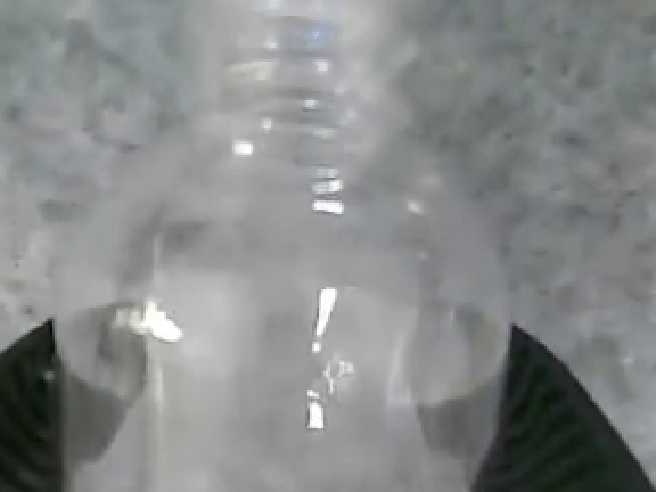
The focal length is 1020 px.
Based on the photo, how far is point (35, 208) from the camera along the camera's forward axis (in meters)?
0.123

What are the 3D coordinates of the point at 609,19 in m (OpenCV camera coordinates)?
(0.030, -0.024, 0.108)

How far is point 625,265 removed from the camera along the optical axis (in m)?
0.124

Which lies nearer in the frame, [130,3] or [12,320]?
[130,3]

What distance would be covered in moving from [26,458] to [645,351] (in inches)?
2.94

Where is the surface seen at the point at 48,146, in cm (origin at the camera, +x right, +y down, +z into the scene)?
(-3.3, -1.2, 11.9)

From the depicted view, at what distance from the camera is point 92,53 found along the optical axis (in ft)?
0.370

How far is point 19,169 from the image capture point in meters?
0.121

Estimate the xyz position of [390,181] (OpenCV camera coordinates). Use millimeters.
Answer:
(7, -7, 111)

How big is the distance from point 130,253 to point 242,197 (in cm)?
1.5

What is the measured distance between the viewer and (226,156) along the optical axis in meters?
0.110

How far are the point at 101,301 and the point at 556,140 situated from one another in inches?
2.17

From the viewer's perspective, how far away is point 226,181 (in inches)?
4.38

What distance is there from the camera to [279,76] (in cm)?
10.5

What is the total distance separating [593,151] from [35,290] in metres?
0.070

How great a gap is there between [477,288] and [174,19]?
1.80 inches

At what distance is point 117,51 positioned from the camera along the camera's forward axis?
0.370 ft

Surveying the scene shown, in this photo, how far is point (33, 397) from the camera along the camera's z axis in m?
0.111
